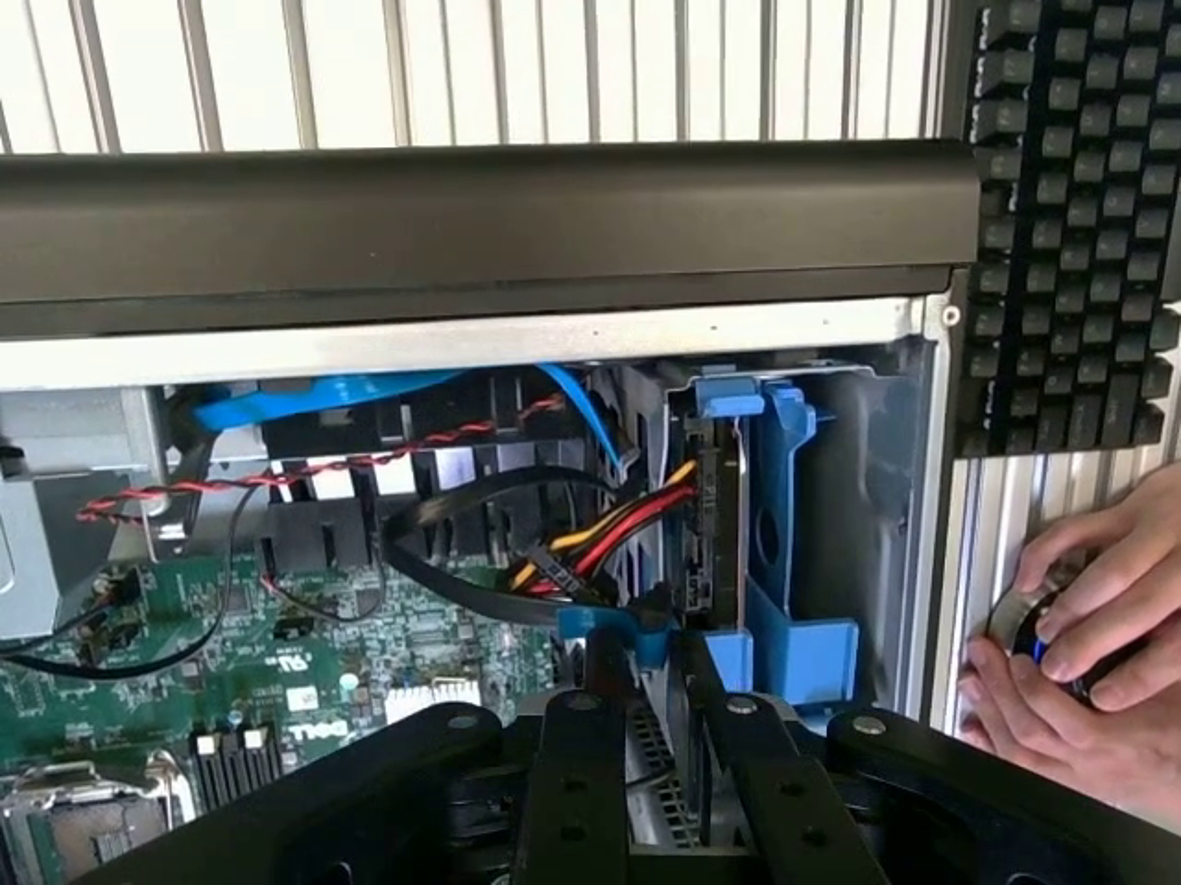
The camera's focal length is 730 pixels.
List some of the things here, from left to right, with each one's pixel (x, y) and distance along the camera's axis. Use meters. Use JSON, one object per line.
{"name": "green motherboard", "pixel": [312, 688], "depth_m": 0.344}
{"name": "blue plastic drive bracket", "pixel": [727, 397], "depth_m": 0.187}
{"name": "blue plastic drive bracket", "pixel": [733, 651], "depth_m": 0.211}
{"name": "blue plastic drive bracket", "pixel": [788, 423], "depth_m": 0.217}
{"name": "blue plastic drive bracket", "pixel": [799, 662], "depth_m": 0.217}
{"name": "black keyboard", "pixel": [1074, 120], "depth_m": 0.314}

